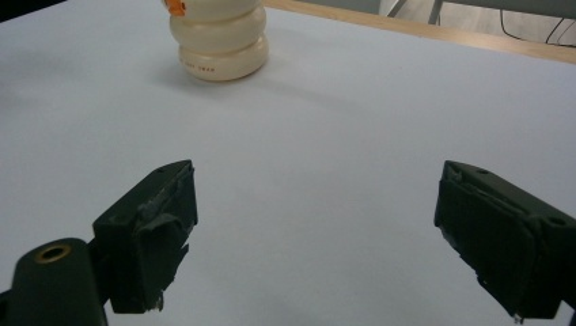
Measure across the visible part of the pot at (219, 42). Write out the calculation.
Physical size ~ 9.3 cm
Edges: (177, 40), (266, 40)
Apparent size = 266 - 177 = 89 px
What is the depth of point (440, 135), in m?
0.255
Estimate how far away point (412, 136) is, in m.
0.256
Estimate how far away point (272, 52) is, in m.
0.365
